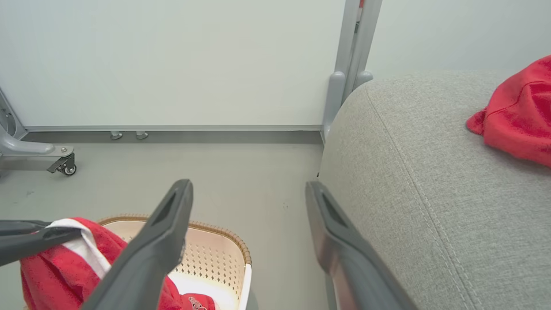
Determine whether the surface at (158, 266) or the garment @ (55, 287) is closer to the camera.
surface at (158, 266)
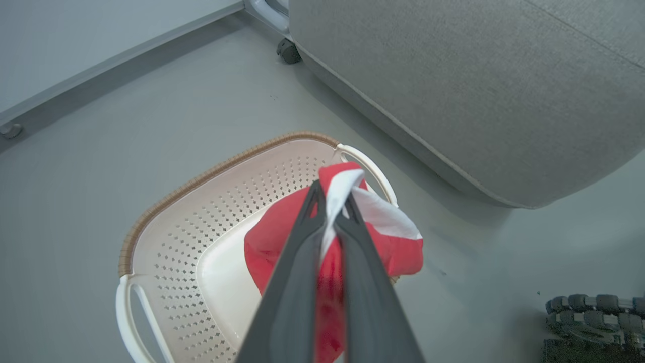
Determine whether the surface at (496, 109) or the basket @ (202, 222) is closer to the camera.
surface at (496, 109)
